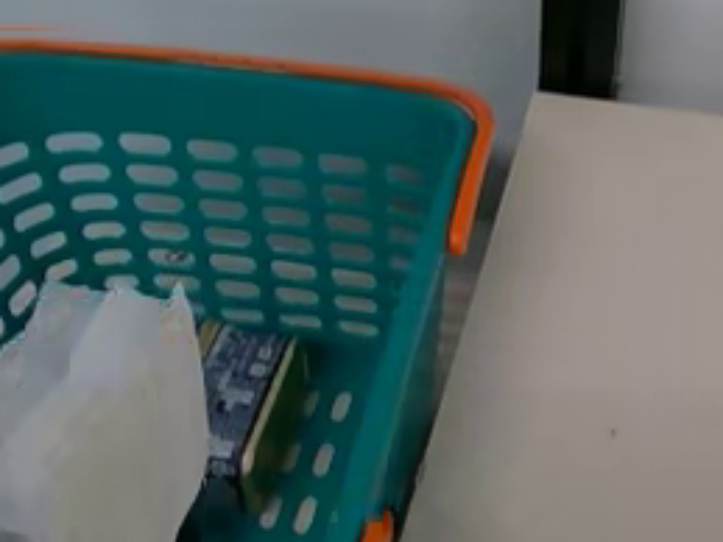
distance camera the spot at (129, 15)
The spot at (129, 15) sits 70.8 centimeters from the camera.
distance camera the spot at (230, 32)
The spot at (230, 32) sits 69.1 centimeters from the camera.
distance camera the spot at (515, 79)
The spot at (515, 79) sits 64.4 centimeters from the camera.
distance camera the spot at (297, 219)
The spot at (297, 219) sits 59.4 centimeters from the camera.
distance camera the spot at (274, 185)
The spot at (274, 185) sits 58.2 centimeters from the camera.
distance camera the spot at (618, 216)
The spot at (618, 216) sits 51.1 centimeters from the camera.
